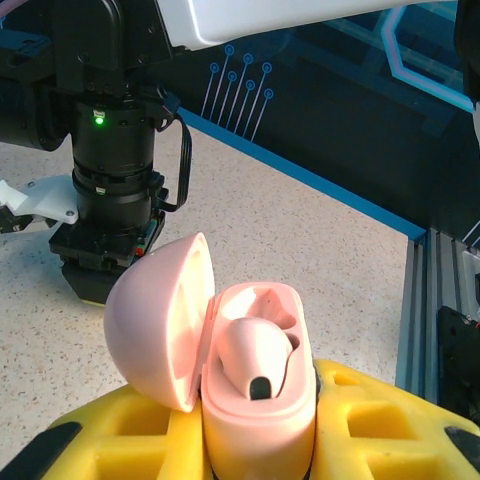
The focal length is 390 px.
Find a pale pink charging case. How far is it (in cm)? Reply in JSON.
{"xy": [166, 317], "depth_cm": 6.0}
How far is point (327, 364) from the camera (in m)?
0.080
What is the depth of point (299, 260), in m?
0.513
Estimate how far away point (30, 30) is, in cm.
63.2
